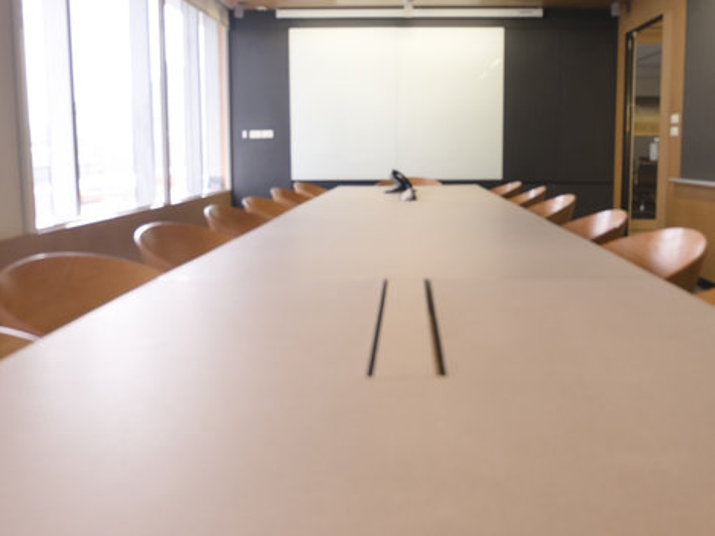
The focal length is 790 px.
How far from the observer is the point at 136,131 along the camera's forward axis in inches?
268

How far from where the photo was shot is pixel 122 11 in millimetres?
6461

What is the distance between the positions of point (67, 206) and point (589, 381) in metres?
4.98

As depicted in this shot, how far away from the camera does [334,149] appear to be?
952 centimetres

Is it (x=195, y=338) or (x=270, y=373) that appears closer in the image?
(x=270, y=373)

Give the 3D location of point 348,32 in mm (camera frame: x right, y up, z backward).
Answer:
(-105, 2780, -9328)

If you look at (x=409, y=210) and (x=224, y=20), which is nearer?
(x=409, y=210)

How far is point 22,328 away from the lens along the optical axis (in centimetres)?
195

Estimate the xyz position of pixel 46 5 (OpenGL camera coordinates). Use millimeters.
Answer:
(-1959, 1660, -5087)

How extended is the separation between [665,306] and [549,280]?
1.30ft

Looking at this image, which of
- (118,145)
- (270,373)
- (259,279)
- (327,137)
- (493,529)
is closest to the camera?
(493,529)

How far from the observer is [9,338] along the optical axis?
1621 mm

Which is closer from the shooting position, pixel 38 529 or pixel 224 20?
pixel 38 529

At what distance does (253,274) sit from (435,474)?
1.41m

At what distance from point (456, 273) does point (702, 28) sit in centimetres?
544

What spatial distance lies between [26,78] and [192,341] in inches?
151

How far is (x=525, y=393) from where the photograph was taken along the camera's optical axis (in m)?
1.02

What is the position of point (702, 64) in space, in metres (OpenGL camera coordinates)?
(2.87, 1.70, -6.43)

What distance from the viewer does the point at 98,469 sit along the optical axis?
0.80 meters

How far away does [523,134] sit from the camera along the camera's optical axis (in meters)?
9.34

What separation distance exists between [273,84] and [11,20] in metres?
5.08

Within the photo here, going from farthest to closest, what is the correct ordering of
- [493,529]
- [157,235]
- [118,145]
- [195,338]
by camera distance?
[118,145], [157,235], [195,338], [493,529]

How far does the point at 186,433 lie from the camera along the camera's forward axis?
0.90 metres
